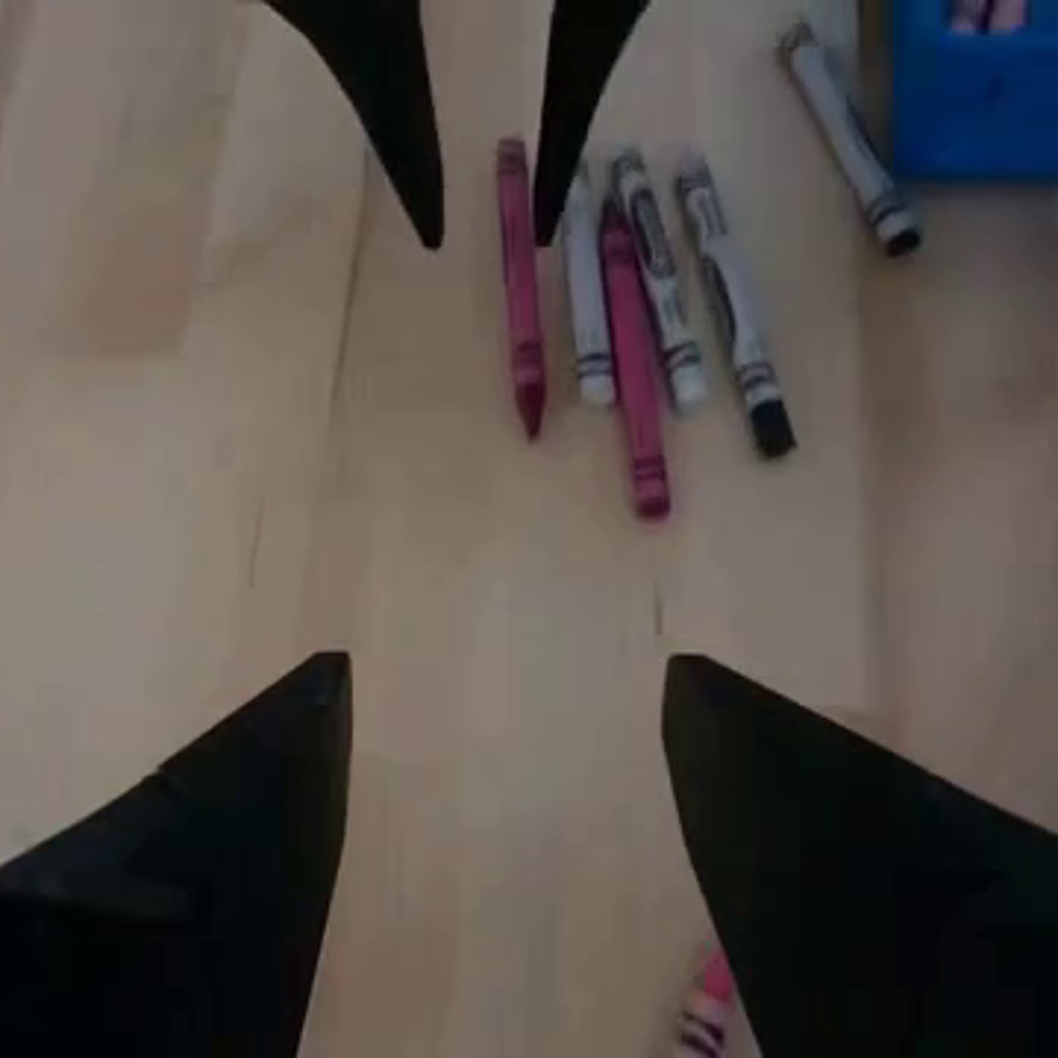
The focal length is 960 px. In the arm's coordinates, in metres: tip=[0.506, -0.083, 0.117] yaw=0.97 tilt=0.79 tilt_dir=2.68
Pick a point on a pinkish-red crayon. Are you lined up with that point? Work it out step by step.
Pinkish-red crayon: pixel (518, 348)
Spot straight below the gripper: (550, 831)
Error right in the picture ≈ 0.000 m
Error up in the picture ≈ 0.116 m
Picture right, in the arm's axes = (cos(yaw), sin(yaw)) = (cos(0.97), sin(0.97)) = (0.565, 0.825)
Picture up, in the arm's axes = (-sin(yaw), cos(yaw)) = (-0.825, 0.565)
Move = error right × picture right + error up × picture up = 0.000 × (0.565, 0.825) + 0.116 × (-0.825, 0.565) = (-0.096, 0.066) m
Target = tip + move = (0.506, -0.083) + (-0.096, 0.066) = (0.410, -0.017) m
Distance to move = √((-0.096)² + 0.066²) = 0.116 m
Lined up (within 0.02 m)? 0.116 ≥ 0.02, so no
